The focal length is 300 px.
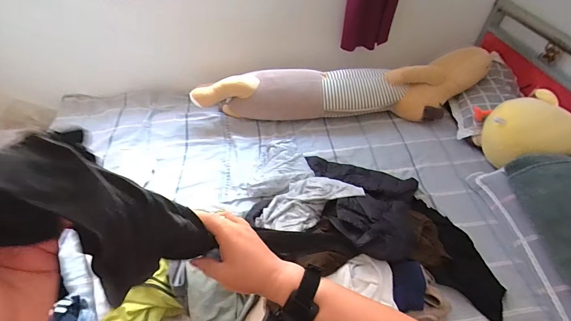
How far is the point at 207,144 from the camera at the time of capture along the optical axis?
1.224m

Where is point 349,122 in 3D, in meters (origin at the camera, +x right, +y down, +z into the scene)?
(0.283, -0.166, 1.340)

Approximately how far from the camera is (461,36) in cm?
164.0

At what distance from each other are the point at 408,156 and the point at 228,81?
2.550 feet

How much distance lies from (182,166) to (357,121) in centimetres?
75.8

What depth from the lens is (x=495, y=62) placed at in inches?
52.43

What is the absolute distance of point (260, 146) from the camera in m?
1.229

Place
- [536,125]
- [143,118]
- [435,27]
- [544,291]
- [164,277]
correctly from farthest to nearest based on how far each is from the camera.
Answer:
[435,27], [143,118], [536,125], [544,291], [164,277]

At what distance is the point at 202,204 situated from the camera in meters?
1.033

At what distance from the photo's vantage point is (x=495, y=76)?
1.377m

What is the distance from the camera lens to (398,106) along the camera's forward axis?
1323 mm

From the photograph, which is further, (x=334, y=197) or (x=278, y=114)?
(x=278, y=114)

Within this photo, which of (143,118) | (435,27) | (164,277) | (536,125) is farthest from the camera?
(435,27)

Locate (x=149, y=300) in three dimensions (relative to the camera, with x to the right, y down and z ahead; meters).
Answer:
(-0.306, 0.314, 0.683)

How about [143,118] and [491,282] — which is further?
[143,118]

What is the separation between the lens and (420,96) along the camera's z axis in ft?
4.262

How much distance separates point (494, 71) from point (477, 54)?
247 mm

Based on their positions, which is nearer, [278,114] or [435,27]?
[278,114]

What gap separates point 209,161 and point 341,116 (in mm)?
605

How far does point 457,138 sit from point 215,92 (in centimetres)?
100.5

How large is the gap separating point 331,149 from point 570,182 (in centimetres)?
72.4

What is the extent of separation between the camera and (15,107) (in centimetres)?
139.3

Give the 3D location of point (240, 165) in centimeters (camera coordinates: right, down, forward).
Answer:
(-17.2, 2.0, 115.7)
